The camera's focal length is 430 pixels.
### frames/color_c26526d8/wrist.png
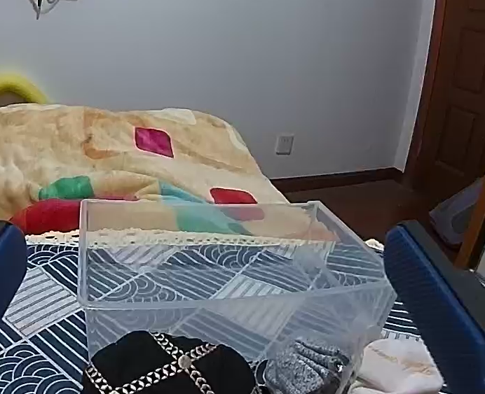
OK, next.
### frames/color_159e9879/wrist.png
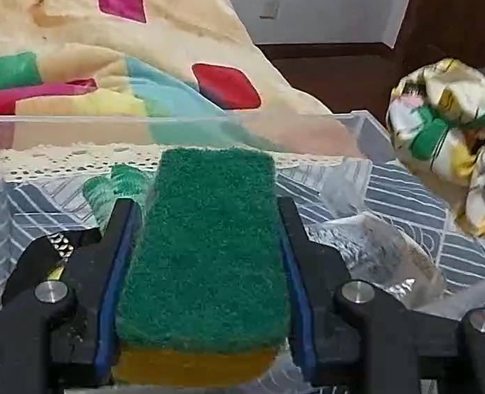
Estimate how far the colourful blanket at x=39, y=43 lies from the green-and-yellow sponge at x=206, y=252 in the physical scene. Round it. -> 55 centimetres
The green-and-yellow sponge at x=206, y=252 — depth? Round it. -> 9 centimetres
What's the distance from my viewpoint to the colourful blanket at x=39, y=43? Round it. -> 52 centimetres
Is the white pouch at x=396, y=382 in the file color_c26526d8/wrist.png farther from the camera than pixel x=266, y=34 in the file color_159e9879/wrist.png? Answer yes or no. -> No
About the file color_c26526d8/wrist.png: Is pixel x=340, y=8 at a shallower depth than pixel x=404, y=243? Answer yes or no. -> No
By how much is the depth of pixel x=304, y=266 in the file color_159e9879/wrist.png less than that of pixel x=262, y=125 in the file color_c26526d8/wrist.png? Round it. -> 192 centimetres
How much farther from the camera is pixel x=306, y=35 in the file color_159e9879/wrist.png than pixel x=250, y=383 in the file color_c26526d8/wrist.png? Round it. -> 173 centimetres
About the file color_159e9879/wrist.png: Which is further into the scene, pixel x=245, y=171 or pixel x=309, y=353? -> Pixel x=245, y=171
